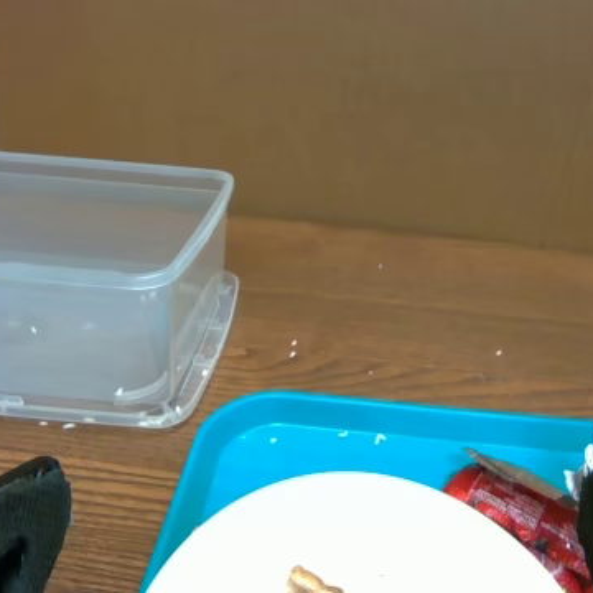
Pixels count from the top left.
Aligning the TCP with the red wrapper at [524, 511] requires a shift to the right.
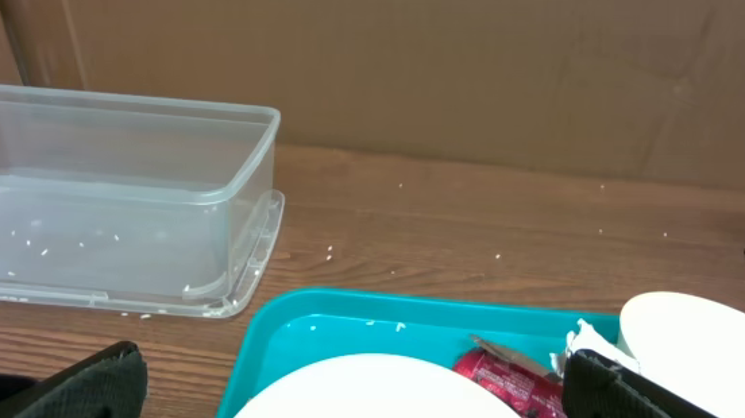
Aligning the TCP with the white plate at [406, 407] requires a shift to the right.
